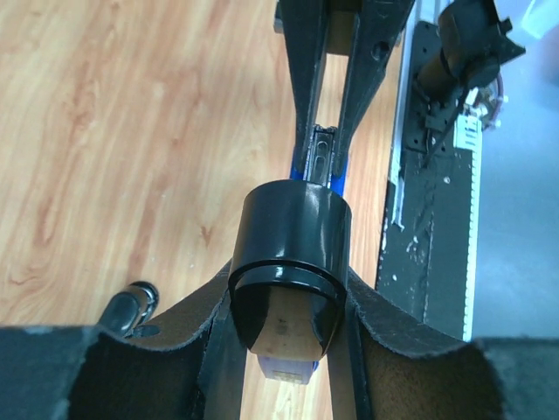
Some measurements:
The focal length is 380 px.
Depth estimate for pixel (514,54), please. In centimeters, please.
~39.1 cm
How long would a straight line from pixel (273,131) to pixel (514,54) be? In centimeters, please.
~27.5 cm
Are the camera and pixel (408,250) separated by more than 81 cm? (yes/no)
No
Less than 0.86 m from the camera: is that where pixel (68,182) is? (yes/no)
Yes
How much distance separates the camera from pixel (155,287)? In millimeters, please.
~395 mm
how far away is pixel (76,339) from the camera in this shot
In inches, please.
~1.3 in
